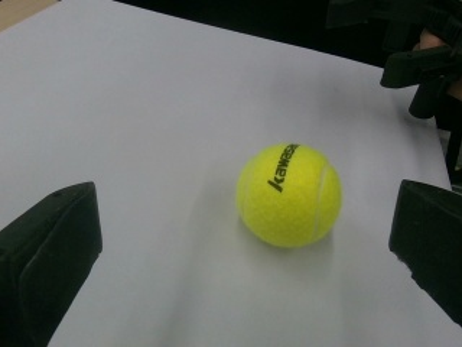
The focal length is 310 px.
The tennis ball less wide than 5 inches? yep
